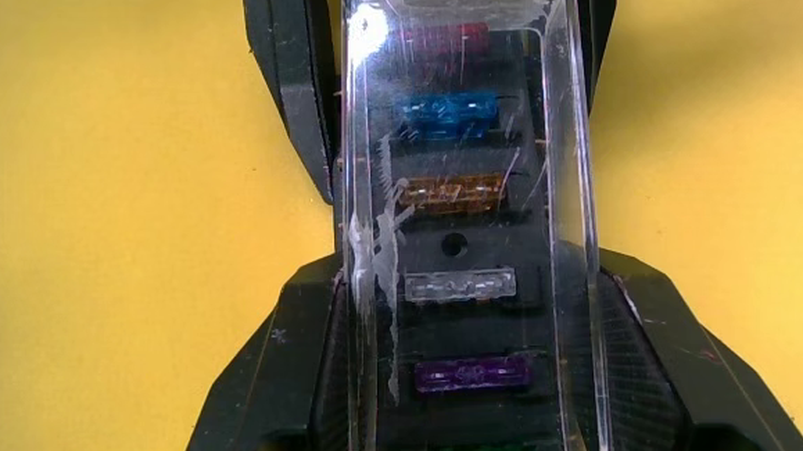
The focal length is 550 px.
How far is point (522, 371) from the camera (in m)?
0.086
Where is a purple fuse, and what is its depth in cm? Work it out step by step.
Position in the image: (490, 371)
Edge pixels: (414, 378), (531, 370)
Size in pixels = √((531 - 414)² + (378 - 370)²) = 117 px
Physical size ≈ 1.9 cm
Distance = focal length × physical size / size in pixels = 550 × 1.9 / 117 = 8.9 cm
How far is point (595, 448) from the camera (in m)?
0.081
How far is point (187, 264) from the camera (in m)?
0.133
